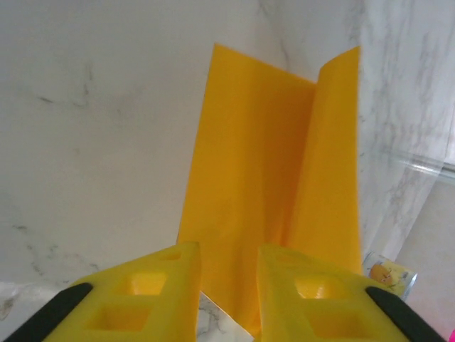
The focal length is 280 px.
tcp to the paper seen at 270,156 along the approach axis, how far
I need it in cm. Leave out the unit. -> 7.0
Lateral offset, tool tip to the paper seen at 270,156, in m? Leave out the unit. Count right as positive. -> 0.022
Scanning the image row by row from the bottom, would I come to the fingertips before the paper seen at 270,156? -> yes
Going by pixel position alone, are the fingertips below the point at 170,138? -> yes
